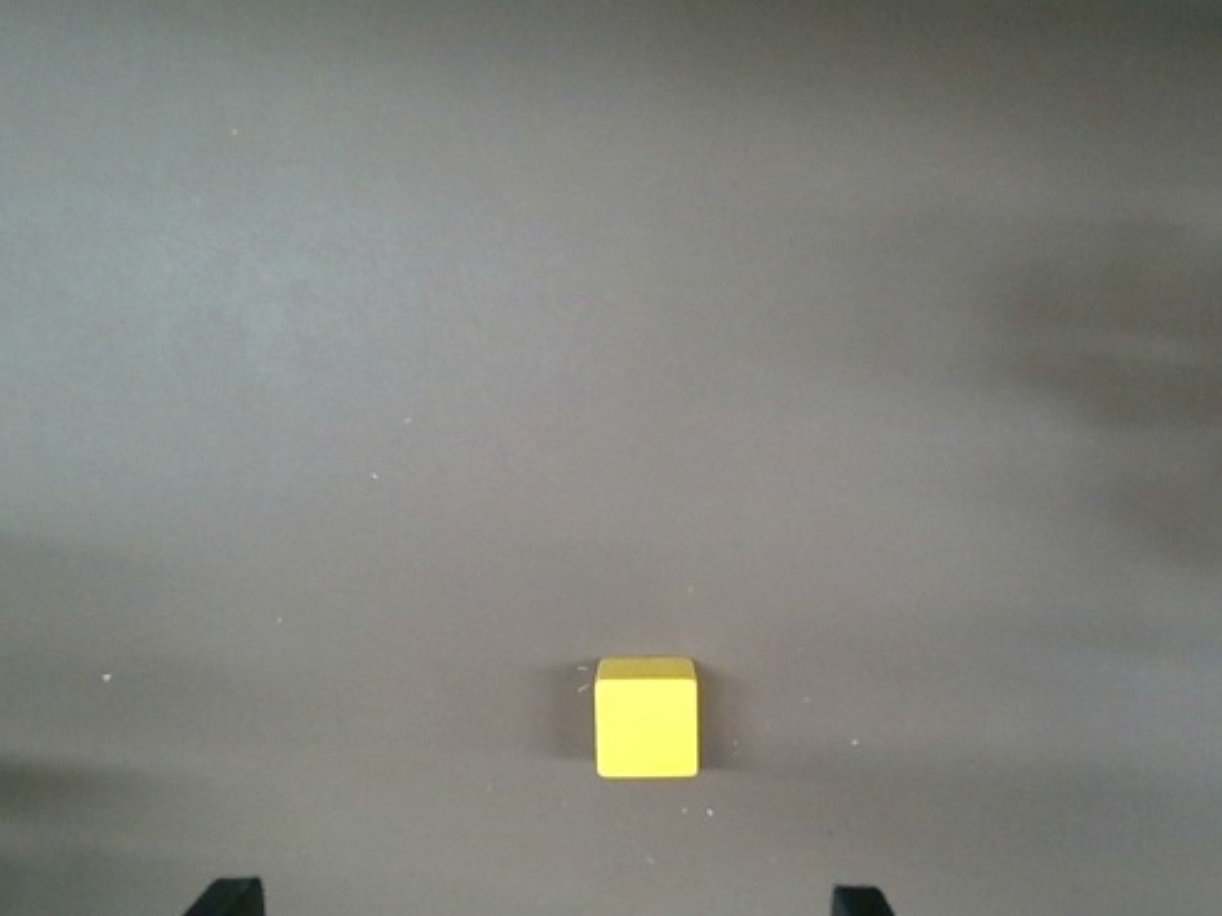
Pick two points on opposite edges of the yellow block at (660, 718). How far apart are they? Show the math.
Real size ≈ 5.0 cm
Opposite edges: (596, 718), (698, 718)
Size in pixels = 698 - 596 = 102 px
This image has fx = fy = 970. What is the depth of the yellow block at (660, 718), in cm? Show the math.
Distance from the camera = focal length × real size / size in pixels = 970 × 5.0 / 102 = 47.5 cm
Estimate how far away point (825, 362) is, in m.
0.49
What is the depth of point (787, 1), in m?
0.47
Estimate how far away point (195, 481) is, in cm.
51.6
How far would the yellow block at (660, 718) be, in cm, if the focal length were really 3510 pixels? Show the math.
Distance from the camera = focal length × real size / size in pixels = 3510 × 5.0 / 102 = 172.1 cm
